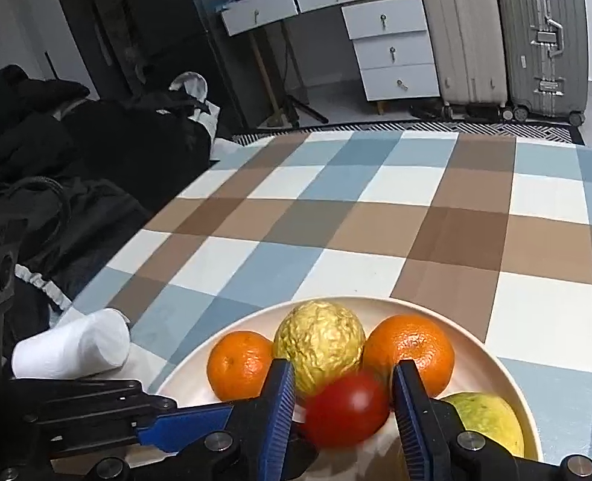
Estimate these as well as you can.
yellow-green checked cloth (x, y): No yellow-green checked cloth in this image.
closer one (pixel [486, 476], pixel [301, 119]): Pixel [486, 476].
pixel [104, 356] vs the red tomato located at [347, 411] nearer camera: The red tomato located at [347, 411].
rolled white cloth in frame: Yes.
line length pixel [440, 251] to the yellow-green fruit located at [486, 420]: 15.9 cm.
